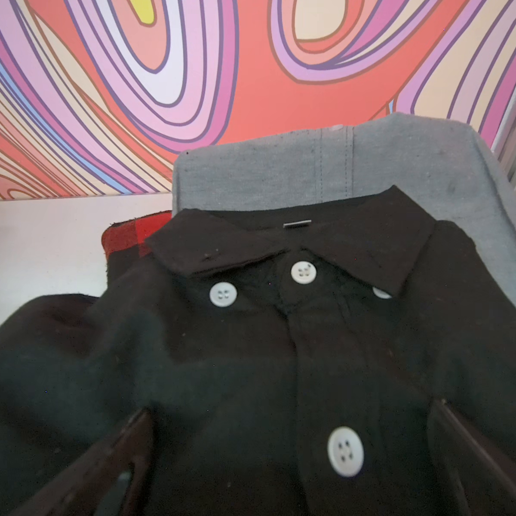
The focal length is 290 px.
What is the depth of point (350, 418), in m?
0.09
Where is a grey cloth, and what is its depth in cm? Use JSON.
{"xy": [431, 156], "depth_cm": 21.7}
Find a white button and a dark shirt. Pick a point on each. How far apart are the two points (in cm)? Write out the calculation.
White button: pixel (345, 452), depth ≈ 8.8 cm
Dark shirt: pixel (320, 355), depth ≈ 10.7 cm
Offset in the image plane ≈ 2.3 cm
Depth offset = 10.7 − 8.8 = 1.9 cm
Straight-line distance = √(offset in the image plane² + depth offset²) = √(2.3² + 1.9²) = 3.0 cm
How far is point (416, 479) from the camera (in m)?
0.09
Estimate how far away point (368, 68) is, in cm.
35.6
